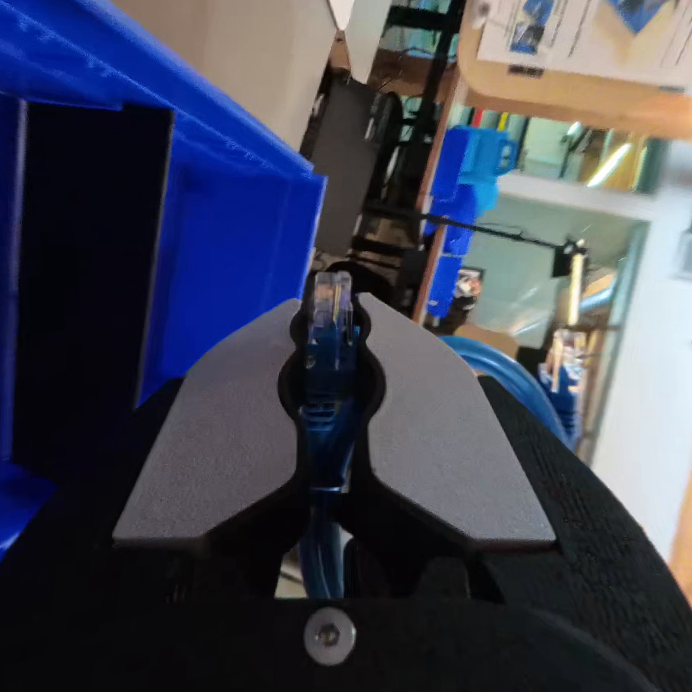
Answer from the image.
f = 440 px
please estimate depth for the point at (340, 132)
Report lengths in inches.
The estimated depth of the point at (340, 132) from the camera is 24.4 in.
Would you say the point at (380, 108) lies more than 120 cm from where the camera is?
No.
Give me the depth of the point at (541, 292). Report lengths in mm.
The range from the camera to the point at (541, 292) is 3847 mm.
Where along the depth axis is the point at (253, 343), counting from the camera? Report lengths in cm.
From the lens, the point at (253, 343) is about 10.4 cm away.
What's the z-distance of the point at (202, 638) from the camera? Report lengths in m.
The depth of the point at (202, 638) is 0.050 m.
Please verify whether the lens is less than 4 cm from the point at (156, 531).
No.
